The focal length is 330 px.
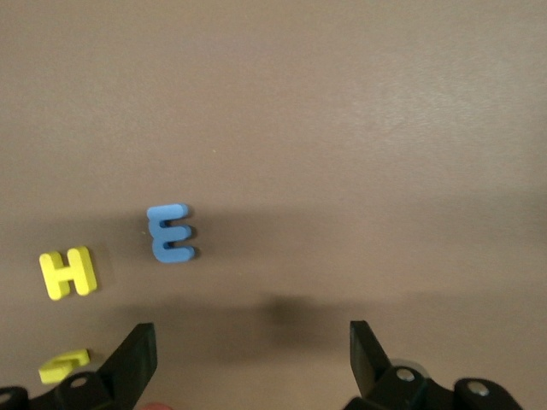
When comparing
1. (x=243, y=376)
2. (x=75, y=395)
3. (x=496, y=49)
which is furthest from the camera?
(x=243, y=376)

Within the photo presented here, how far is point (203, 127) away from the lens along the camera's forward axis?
206 millimetres

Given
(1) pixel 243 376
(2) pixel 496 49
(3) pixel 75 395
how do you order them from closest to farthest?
1. (3) pixel 75 395
2. (2) pixel 496 49
3. (1) pixel 243 376

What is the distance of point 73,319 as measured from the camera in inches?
8.96

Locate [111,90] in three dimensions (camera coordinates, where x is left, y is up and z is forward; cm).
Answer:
(10.4, 7.4, 20.9)

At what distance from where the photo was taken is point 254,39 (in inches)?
7.80

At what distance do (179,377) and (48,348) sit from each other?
0.097 metres

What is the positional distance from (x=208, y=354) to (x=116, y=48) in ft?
0.680

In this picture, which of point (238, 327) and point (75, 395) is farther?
point (238, 327)

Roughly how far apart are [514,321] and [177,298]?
0.213 m

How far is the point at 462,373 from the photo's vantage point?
0.208 metres

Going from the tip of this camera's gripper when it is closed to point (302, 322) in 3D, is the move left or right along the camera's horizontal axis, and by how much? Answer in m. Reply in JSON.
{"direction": "right", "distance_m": 0.028}

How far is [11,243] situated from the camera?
0.740ft

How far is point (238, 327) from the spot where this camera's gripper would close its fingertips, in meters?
0.059

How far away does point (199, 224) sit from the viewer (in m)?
0.212

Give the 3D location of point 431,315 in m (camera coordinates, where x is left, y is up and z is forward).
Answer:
(-0.098, -0.069, 0.206)

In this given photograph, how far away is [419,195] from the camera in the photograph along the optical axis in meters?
0.199

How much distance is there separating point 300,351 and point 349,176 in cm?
11.8

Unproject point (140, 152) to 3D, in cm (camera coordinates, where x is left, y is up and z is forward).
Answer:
(8.6, 3.5, 21.1)

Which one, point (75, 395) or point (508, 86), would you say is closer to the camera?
point (75, 395)

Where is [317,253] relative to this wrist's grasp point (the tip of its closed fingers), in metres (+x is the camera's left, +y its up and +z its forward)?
(-0.037, 0.030, 0.044)

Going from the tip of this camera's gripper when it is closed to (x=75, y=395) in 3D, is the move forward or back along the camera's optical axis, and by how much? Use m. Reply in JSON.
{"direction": "back", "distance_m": 0.067}

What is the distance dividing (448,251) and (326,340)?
3.71 inches

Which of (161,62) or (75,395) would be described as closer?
(75,395)

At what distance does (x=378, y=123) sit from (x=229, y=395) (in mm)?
203

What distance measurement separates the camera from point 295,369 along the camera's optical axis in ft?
0.712

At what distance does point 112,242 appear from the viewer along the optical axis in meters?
0.219
